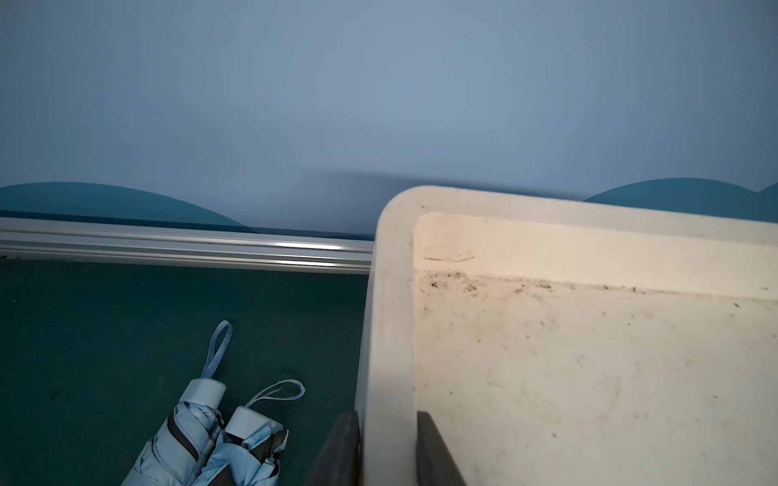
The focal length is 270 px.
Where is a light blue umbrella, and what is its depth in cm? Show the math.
Position in the image: (244, 463)
Endpoints: (228, 424), (280, 452)
Size in pixels = sqrt((280 - 228)^2 + (452 - 424)^2) = 59 px
Real size: about 5.6 cm
Depth = focal length * real size / size in pixels = 270 * 5.6 / 59 = 25.6 cm
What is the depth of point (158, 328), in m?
0.337
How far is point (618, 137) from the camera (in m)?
0.273
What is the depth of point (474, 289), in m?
0.136
